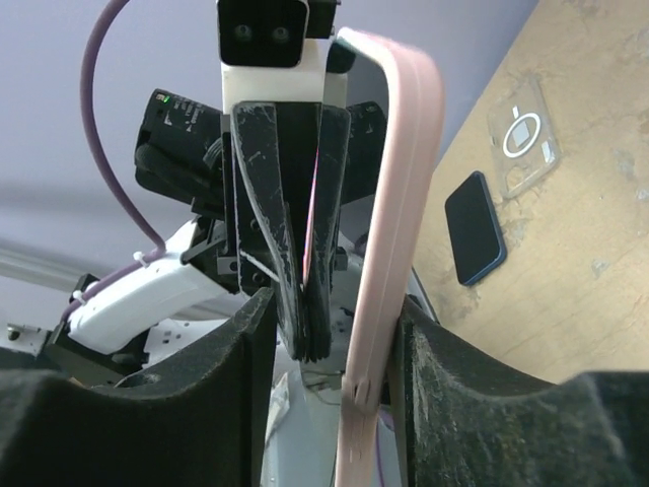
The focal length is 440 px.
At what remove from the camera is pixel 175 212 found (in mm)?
708

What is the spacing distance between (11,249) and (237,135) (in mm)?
702

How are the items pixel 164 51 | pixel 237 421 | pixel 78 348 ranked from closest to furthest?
1. pixel 237 421
2. pixel 78 348
3. pixel 164 51

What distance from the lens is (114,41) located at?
568 mm

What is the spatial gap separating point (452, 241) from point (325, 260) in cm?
39.7

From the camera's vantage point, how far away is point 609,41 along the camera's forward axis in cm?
42.9

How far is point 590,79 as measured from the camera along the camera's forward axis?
437 mm

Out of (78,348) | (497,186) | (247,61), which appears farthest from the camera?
(497,186)

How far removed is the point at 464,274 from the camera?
51.4 centimetres

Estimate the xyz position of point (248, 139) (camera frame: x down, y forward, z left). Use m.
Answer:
(-0.049, 0.208, 0.035)

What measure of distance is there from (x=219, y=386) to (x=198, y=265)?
30.0 centimetres

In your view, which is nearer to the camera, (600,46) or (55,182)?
(600,46)

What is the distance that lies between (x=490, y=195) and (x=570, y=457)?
20.92 inches

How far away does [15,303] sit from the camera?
0.92 metres

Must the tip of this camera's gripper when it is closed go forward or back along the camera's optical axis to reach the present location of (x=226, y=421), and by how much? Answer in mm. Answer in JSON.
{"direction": "back", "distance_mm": 76}

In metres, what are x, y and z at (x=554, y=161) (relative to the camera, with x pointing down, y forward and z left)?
(-0.084, 0.449, -0.238)

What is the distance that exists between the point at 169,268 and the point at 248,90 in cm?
19.7

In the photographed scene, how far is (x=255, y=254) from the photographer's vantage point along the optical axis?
232 millimetres

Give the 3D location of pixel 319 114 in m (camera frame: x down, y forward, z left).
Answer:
(-0.066, 0.225, 0.002)

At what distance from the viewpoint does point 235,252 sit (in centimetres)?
25.2

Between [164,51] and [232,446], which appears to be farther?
[164,51]

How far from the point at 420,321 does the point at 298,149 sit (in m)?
0.14

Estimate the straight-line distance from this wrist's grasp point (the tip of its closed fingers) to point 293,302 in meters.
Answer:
0.04

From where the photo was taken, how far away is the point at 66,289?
0.75 m

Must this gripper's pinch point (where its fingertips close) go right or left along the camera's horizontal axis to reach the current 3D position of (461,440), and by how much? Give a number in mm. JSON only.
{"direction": "right", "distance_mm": 16}

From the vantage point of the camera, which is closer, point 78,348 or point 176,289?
point 176,289

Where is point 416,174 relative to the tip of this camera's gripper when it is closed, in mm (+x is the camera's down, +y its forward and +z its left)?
(-33, -53, -18)
